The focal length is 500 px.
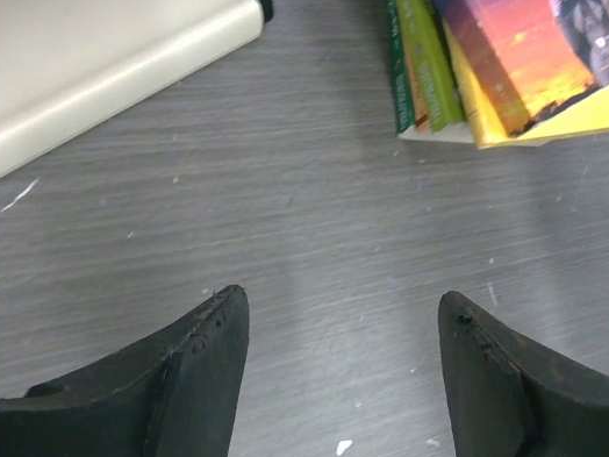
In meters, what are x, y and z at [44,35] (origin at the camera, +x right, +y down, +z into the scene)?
(-0.140, -0.104, 0.286)

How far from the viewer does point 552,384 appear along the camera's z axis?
74 mm

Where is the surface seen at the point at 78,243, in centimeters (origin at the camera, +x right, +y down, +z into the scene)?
(-12.8, 0.9, 29.7)

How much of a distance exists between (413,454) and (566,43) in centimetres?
26.6

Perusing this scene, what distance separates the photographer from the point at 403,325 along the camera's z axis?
33.9cm

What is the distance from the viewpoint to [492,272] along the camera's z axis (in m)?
0.364

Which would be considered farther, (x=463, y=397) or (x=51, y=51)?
(x=51, y=51)

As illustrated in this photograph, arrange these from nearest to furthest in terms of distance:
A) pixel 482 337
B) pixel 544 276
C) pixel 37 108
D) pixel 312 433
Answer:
pixel 482 337
pixel 37 108
pixel 312 433
pixel 544 276

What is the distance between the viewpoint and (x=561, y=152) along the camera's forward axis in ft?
1.314

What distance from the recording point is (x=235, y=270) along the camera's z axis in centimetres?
31.6

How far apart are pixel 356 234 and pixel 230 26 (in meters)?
0.153

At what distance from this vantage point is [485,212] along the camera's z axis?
1.218 ft

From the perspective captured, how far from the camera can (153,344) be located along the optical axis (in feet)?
0.336

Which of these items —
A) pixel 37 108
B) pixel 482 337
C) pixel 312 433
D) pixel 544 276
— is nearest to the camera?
pixel 482 337

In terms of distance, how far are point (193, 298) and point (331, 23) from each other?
21.5 centimetres

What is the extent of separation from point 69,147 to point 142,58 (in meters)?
0.067

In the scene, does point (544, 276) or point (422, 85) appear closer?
point (422, 85)

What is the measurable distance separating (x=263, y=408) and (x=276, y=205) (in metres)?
0.127

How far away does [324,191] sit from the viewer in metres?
0.341

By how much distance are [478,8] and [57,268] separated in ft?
0.873

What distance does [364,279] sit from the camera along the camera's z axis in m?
0.337

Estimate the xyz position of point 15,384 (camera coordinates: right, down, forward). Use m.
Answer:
(-0.152, 0.083, 0.277)

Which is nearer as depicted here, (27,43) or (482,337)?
(482,337)
